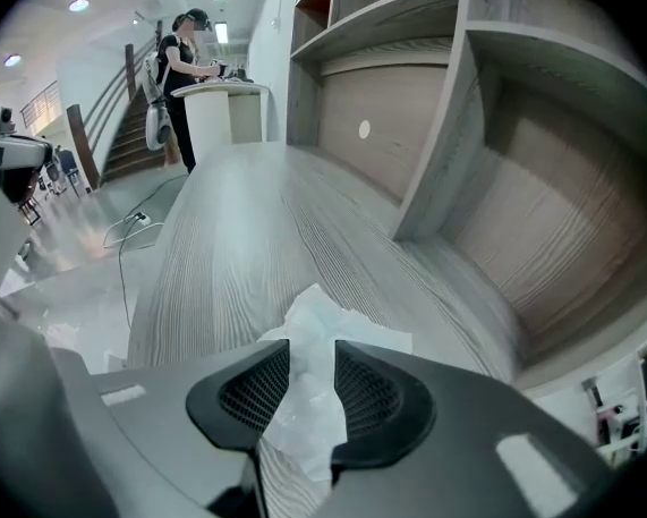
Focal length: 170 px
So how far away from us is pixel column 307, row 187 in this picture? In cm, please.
about 32.4 centimetres
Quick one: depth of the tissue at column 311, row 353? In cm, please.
about 12.3 centimetres
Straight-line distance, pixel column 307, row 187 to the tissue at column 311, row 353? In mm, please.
about 296 millimetres
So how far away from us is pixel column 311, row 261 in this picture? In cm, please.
about 18.7 centimetres
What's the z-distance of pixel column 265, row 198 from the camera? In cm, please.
about 27.2 centimetres
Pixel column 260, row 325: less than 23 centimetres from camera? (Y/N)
Y
